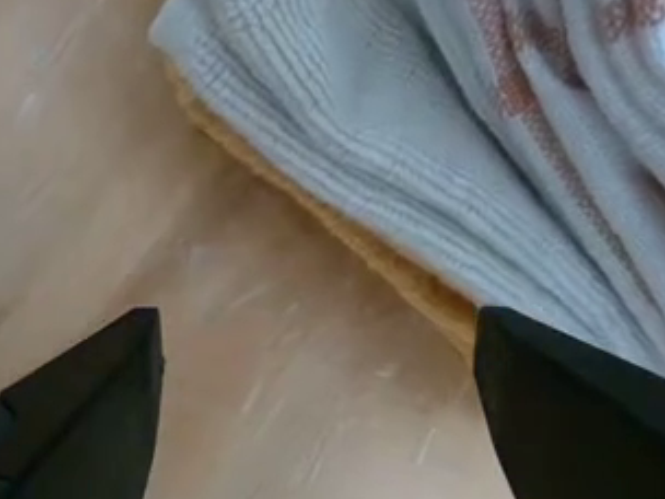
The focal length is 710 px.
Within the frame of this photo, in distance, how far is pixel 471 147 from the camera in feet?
0.413

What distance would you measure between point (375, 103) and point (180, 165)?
0.043 m

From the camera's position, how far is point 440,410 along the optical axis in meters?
0.184

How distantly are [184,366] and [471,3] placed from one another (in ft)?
0.280

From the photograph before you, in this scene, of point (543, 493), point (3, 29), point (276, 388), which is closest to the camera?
point (543, 493)

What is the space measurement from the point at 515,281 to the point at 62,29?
95 millimetres

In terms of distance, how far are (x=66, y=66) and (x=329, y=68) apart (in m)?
0.051

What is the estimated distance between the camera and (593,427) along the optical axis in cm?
7.9

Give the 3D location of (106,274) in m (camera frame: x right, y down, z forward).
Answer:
(-0.043, 0.005, 0.131)

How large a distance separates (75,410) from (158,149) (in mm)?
79

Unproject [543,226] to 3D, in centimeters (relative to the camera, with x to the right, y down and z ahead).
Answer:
(3.6, -0.4, 12.7)

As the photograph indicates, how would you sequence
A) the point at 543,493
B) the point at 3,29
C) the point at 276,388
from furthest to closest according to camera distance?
the point at 276,388
the point at 3,29
the point at 543,493

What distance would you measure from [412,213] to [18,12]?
0.263 ft

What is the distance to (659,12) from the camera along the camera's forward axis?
9.8 cm

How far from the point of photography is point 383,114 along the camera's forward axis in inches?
4.79

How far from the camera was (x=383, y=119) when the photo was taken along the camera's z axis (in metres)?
0.122

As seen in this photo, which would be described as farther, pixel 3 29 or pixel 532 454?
pixel 3 29

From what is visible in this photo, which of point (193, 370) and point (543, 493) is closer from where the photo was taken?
point (543, 493)

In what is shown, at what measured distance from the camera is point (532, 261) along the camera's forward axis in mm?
127

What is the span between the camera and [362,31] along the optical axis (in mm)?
121

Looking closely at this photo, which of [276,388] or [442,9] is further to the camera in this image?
[276,388]

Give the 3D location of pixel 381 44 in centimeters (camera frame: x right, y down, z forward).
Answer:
(0.8, -3.5, 12.2)

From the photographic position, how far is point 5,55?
0.120m
